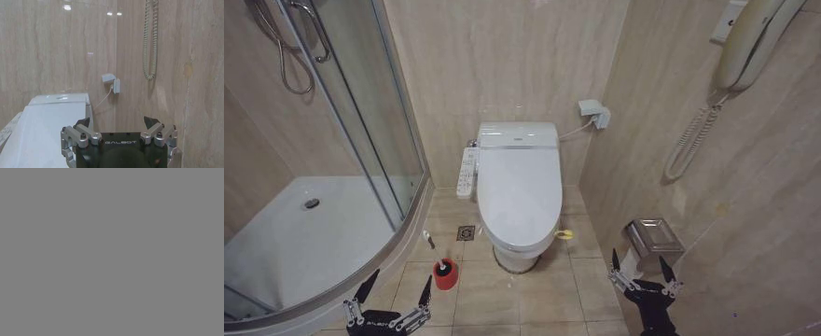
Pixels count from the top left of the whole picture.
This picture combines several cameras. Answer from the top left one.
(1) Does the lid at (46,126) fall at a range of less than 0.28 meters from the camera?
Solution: no
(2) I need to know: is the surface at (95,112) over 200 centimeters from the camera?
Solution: no
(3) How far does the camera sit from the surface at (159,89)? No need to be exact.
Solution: I'd estimate 47 centimeters.
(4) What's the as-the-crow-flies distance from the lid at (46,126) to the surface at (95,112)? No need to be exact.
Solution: I get 53 centimeters.
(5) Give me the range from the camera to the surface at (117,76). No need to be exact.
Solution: 107 centimeters, roughly.
